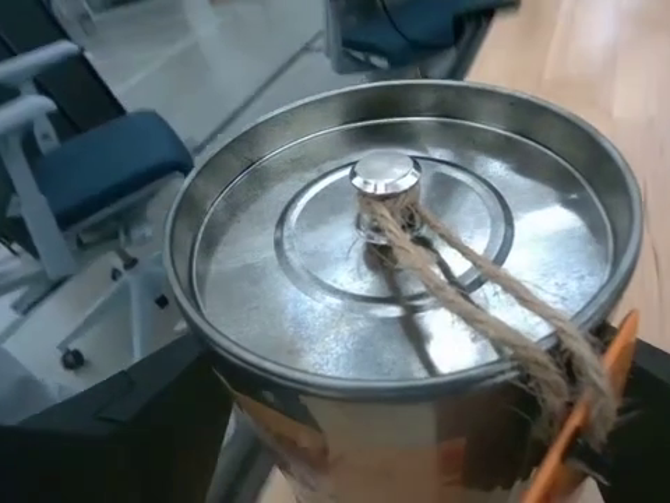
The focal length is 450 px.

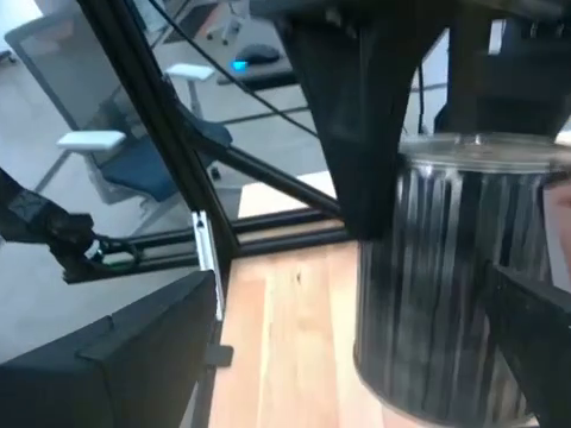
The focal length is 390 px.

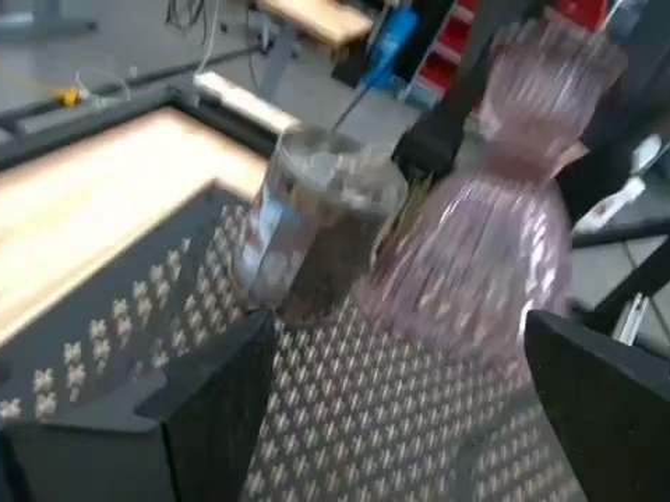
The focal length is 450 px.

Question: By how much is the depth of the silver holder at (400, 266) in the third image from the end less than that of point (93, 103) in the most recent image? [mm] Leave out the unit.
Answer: 2147

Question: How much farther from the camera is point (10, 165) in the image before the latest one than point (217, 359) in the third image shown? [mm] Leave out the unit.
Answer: 2849

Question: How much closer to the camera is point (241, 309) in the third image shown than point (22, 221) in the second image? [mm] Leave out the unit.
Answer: 302

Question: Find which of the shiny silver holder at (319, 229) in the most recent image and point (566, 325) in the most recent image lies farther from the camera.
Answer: shiny silver holder at (319, 229) in the most recent image

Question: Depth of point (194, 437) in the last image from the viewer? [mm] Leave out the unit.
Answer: 66

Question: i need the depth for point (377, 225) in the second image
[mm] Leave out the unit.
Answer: 123

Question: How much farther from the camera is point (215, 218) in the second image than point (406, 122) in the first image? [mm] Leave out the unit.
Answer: 422

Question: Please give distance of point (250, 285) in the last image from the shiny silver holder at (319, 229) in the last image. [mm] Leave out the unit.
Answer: 60

